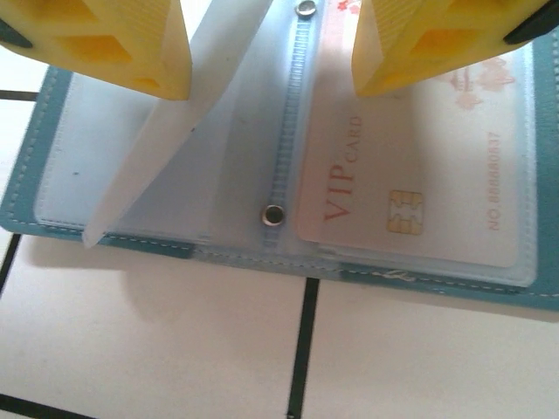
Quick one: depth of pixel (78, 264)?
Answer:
109 millimeters.
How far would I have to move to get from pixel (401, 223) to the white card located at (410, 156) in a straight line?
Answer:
Straight line: 19 millimeters.
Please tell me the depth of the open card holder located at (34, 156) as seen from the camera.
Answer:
119 millimeters or so.
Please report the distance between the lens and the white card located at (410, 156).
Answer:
I'd say 95 millimeters.
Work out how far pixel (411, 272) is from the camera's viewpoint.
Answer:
It's roughly 90 millimeters from the lens.
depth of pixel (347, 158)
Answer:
97 millimeters.
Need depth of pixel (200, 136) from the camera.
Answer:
I'd estimate 108 millimeters.
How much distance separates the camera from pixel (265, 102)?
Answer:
Estimated at 106 millimeters.
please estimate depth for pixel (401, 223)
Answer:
92 millimeters, roughly.
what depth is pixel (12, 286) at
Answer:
Estimated at 110 millimeters.
